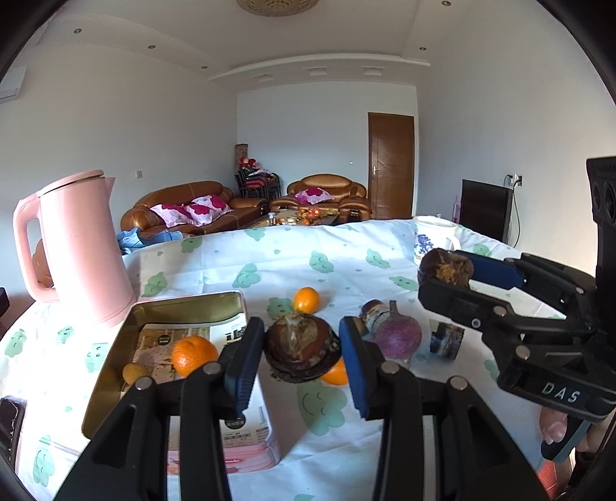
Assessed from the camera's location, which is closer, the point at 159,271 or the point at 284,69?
the point at 159,271

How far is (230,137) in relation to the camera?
13.152 ft

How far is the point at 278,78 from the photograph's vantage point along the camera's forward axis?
3.357 metres

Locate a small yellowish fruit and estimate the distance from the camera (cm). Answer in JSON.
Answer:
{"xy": [133, 372], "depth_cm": 16.8}

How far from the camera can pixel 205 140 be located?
10.985 feet

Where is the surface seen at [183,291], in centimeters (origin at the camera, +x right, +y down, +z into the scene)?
(-20.1, 4.8, 36.3)

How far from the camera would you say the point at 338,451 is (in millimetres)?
134

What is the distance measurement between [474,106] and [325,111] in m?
2.857

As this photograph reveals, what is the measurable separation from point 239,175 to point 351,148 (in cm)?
212.0

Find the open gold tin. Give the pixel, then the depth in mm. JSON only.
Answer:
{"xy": [184, 306], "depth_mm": 267}

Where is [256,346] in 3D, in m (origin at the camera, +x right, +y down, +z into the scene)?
(-0.020, 0.037, 0.099)

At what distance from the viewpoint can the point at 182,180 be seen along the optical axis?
2998mm

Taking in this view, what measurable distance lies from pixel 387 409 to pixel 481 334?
0.916 feet

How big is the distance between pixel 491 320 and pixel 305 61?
4159 millimetres

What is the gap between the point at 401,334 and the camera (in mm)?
209

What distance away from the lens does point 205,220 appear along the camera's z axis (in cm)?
251.1

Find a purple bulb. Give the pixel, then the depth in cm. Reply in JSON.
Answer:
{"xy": [396, 339], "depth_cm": 21.0}

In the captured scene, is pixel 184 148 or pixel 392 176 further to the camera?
pixel 392 176

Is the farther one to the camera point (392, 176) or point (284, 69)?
point (392, 176)

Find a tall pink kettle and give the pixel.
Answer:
(77, 247)

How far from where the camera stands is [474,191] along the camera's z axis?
4.789ft
